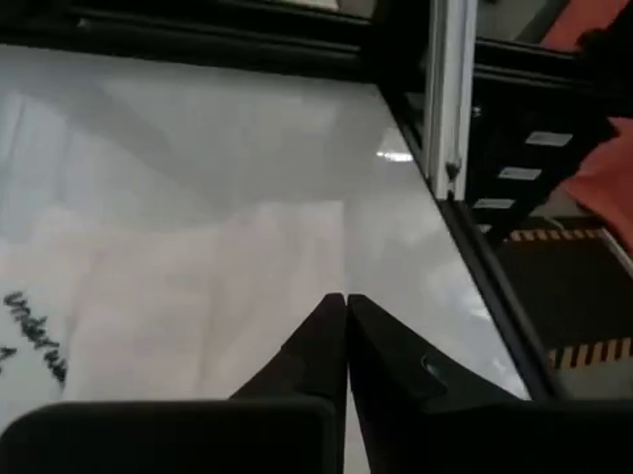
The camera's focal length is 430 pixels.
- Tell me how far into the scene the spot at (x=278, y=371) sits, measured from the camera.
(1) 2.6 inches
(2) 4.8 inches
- 1
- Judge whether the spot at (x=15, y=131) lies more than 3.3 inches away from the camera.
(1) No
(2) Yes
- 2
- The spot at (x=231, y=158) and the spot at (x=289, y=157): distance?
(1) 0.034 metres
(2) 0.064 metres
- 1
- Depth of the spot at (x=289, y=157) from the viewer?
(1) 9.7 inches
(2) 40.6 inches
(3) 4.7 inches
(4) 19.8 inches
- 1
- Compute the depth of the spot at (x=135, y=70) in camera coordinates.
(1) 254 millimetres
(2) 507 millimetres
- 1
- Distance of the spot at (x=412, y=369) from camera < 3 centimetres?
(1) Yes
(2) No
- 2
